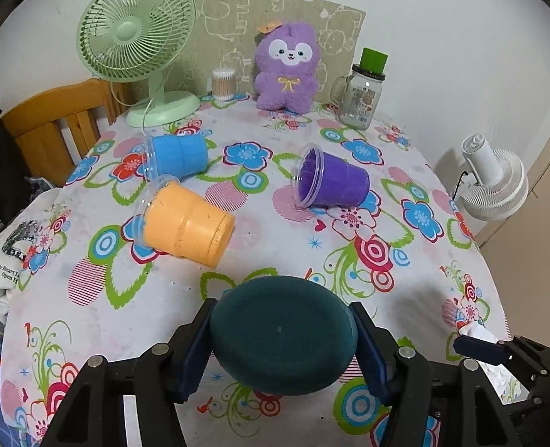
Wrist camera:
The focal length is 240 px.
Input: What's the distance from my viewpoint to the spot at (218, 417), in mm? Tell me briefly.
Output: The distance between the lens and the spot at (218, 417) is 138 millimeters.
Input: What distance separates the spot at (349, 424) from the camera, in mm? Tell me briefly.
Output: The depth of the spot at (349, 424) is 139 millimeters.
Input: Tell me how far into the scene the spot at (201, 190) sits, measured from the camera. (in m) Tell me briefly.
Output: The z-distance from the camera to the spot at (201, 190) is 0.295 meters.
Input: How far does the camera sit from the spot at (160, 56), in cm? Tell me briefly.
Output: From the viewpoint of this photo, the spot at (160, 56) is 29.1 centimeters away.
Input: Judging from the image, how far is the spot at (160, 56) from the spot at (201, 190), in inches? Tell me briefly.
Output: A string stretched from the spot at (160, 56) to the spot at (201, 190) would measure 10.3 inches.
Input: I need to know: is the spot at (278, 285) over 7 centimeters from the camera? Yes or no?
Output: yes
